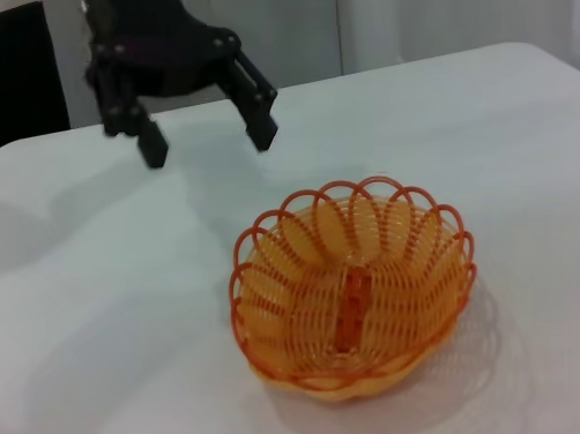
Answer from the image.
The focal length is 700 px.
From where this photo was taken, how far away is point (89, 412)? 15.7 inches.
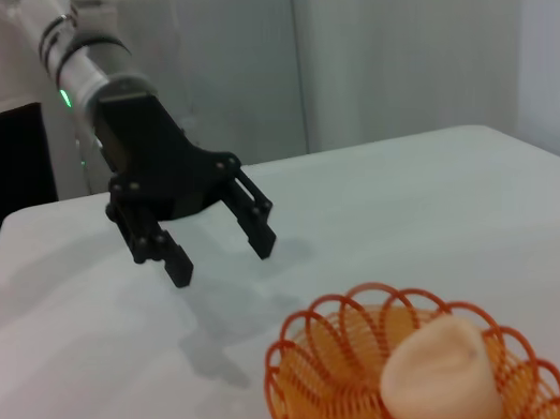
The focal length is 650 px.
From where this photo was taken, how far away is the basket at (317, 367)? 14.5 inches.
